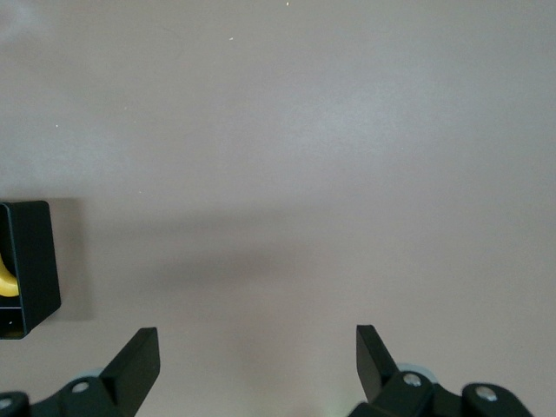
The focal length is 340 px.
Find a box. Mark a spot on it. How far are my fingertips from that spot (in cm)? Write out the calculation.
Where the fingertips would meet: at (257, 332), depth ≈ 16.4 cm
Box: at (30, 261), depth ≈ 59.5 cm
Ahead = object depth - fingertip depth = 59.5 - 16.4 = 43.1 cm
Right of the fingertips ≈ -43.5 cm
Down from the fingertips ≈ 3.3 cm
Distance = sqrt(ahead^2 + right^2 + down^2) = sqrt(43.1^2 + (-43.5)^2 + 3.3^2) = 61.3 cm
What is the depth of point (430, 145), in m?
0.591
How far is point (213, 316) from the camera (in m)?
0.664
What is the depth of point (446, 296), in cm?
63.0
